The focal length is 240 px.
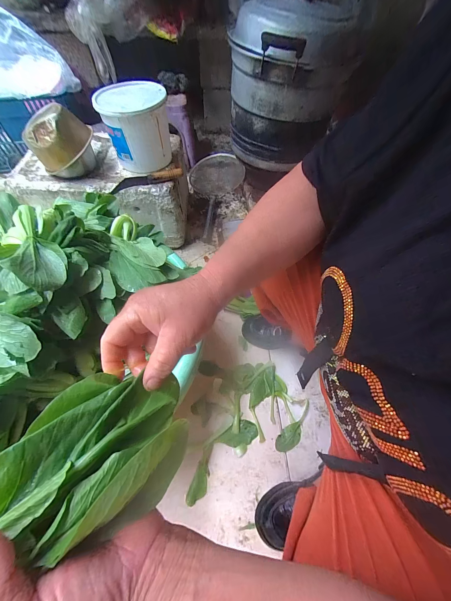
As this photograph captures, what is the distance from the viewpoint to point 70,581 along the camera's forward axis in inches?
5.09

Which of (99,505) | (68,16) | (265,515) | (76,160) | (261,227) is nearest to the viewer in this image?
(99,505)

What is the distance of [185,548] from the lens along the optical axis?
161 mm

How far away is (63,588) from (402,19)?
1.721 metres

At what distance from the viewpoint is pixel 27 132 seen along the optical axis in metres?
0.608

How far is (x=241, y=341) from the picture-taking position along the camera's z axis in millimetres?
718

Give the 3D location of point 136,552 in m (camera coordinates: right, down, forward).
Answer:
(-0.056, 0.159, 0.150)

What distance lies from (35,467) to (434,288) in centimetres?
28.8

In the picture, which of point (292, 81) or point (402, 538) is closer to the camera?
point (402, 538)

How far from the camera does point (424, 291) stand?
0.154 m

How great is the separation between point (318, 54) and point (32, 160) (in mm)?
838

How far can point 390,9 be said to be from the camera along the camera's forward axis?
91.8 centimetres

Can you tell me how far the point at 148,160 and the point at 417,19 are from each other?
1.272 meters

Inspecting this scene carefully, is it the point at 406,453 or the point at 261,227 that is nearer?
the point at 406,453

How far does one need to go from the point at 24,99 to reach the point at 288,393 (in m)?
1.401

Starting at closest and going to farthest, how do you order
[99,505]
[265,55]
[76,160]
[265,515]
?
[99,505]
[265,515]
[265,55]
[76,160]

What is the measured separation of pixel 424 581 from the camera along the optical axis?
0.184 m

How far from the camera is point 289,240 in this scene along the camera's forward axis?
0.897 ft

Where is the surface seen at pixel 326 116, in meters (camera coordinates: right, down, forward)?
(0.307, -0.559, 0.726)

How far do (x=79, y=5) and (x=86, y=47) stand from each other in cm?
11.0

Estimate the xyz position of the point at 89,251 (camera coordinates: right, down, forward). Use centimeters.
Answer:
(-22.8, -8.2, 40.1)

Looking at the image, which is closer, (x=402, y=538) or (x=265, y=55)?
(x=402, y=538)

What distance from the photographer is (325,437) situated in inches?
23.35
